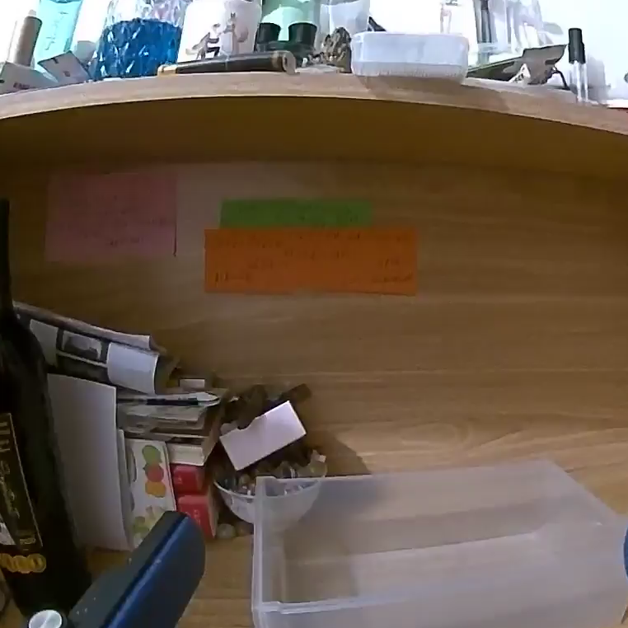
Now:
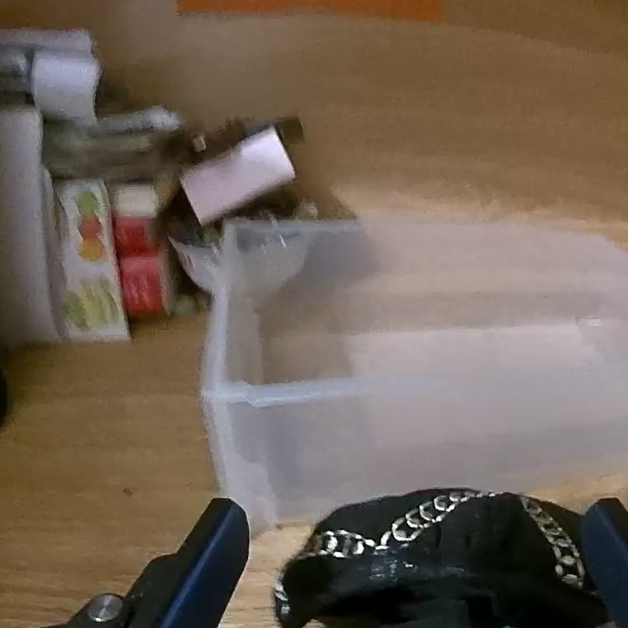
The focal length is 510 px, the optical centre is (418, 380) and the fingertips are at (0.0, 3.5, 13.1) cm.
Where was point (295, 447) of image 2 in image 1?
out of view
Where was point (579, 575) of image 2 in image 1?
out of view
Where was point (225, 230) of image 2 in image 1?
[256, 480]
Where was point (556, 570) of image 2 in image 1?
out of view
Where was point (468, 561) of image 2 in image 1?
out of view
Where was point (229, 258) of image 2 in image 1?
[261, 503]
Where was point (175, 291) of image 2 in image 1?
[218, 519]
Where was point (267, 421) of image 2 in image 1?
[292, 621]
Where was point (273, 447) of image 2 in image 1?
out of view
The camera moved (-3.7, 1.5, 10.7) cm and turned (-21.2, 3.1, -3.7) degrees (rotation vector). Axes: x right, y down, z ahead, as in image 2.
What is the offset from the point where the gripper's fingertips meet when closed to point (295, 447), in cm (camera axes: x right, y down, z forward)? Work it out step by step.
In image 1: out of view, so can't triangulate
Estimated depth ≈ 17.1 cm
Right of the camera = (x - centre x) × depth / focal length = (295 - 418) × 17.1 / 510 = -4.1 cm
Down from the camera = (y - centre y) × depth / focal length = (447 - 380) × 17.1 / 510 = 2.2 cm
From the fingertips = (right, down, depth) - fingertips = (-4.1, 2.2, 17.1) - (0.0, 3.5, 13.1) = (-4.1, -1.3, 4.0) cm
Would the fingertips close on that exact spot? no
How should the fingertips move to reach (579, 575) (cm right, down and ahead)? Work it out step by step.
In image 1: out of view, so can't triangulate
Estimated depth ≈ 11.6 cm
Right of the camera ≈ 4.0 cm
Down from the camera ≈ 4.9 cm
From the fingertips = (right, down, depth) - fingertips = (4.0, 4.9, 11.6) - (0.0, 3.5, 13.1) = (4.0, 1.4, -1.5) cm
Would the fingertips close on that exact spot? maybe
